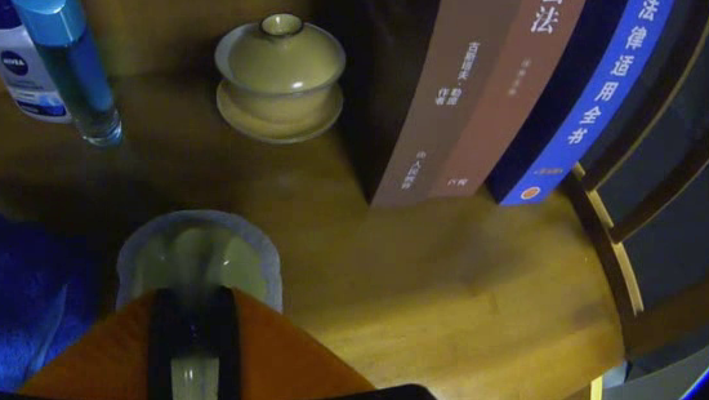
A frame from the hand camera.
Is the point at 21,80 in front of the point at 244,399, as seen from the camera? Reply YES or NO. NO
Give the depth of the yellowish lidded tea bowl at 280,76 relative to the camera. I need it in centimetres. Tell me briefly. The camera is separated from the yellowish lidded tea bowl at 280,76 by 22.8 cm.
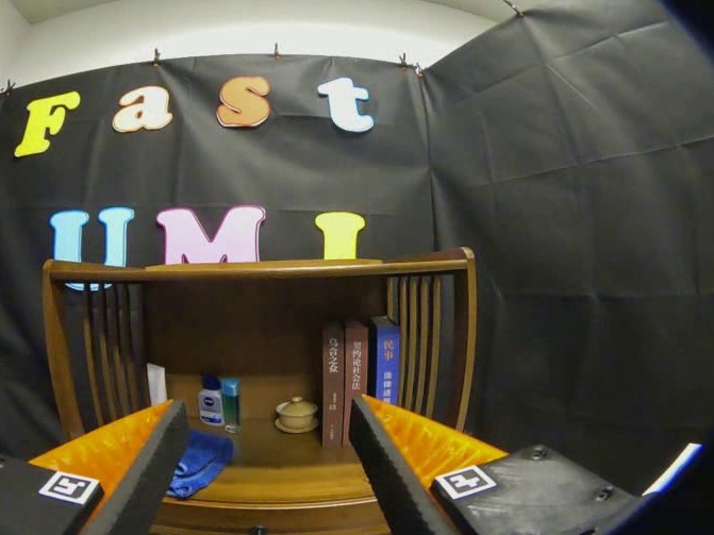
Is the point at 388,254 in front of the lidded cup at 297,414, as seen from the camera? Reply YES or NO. NO
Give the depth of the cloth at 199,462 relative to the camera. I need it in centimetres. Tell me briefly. The camera is separated from the cloth at 199,462 by 40.3 cm.
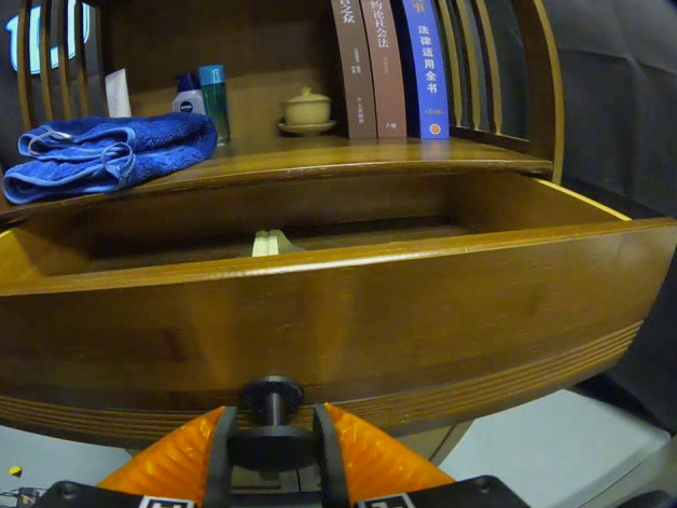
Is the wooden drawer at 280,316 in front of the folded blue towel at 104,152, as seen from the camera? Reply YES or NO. YES
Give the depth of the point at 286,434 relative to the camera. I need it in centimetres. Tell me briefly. The camera is separated from the point at 286,434 by 10.2 cm.
